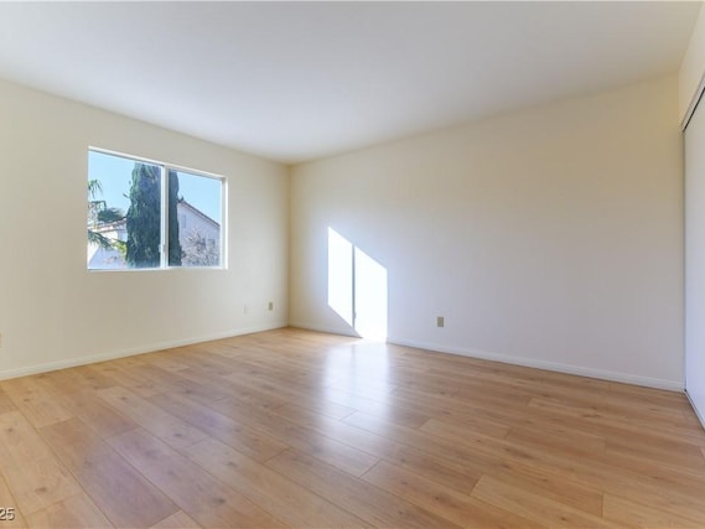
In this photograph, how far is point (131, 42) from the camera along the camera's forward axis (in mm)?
2231

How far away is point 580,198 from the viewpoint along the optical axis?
10.0 feet

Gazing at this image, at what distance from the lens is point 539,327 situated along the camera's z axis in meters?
3.25

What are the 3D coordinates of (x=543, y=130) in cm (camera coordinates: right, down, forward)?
(172, -121, 323)

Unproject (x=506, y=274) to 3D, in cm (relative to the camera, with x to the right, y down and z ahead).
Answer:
(148, 10, 343)

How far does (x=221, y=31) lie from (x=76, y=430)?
253cm

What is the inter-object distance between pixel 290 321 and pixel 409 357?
2.27 m

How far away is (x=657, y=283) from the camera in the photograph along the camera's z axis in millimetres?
2764

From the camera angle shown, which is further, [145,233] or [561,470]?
[145,233]

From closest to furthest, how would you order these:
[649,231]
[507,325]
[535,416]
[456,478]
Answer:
1. [456,478]
2. [535,416]
3. [649,231]
4. [507,325]

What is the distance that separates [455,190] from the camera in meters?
3.73

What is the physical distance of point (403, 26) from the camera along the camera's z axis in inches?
84.1

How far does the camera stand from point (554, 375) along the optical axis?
9.93 ft

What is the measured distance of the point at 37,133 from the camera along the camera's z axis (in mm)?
2872

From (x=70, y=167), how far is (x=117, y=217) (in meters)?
0.58

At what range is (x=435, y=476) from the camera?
5.19ft

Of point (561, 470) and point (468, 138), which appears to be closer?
point (561, 470)

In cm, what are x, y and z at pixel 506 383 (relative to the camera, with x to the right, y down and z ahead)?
(122, 95, 283)

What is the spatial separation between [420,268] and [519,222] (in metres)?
1.10

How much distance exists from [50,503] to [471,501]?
1.67 m

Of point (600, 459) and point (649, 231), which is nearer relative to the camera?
point (600, 459)

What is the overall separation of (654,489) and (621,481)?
0.11 metres

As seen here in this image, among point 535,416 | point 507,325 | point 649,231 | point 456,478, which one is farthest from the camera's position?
point 507,325
